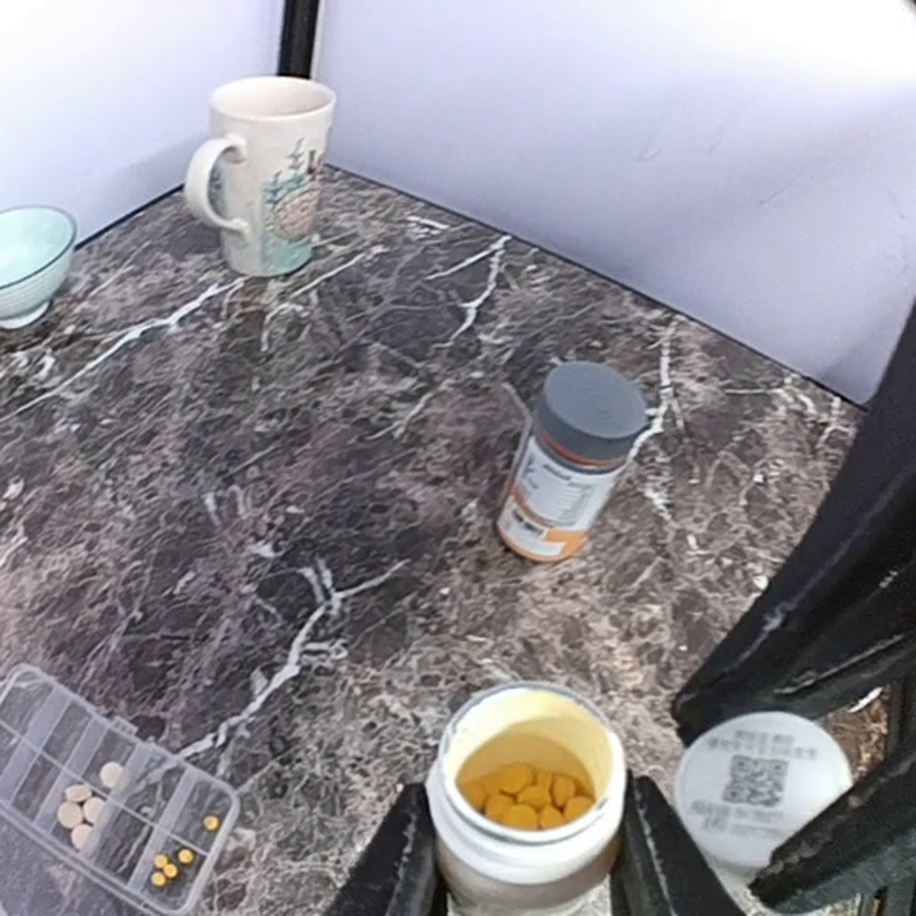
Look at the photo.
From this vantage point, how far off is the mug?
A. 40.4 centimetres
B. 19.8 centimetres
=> A. 40.4 centimetres
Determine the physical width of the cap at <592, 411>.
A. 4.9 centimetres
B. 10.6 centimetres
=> A. 4.9 centimetres
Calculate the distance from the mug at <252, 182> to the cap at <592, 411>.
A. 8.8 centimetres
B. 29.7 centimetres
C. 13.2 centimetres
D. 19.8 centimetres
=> B. 29.7 centimetres
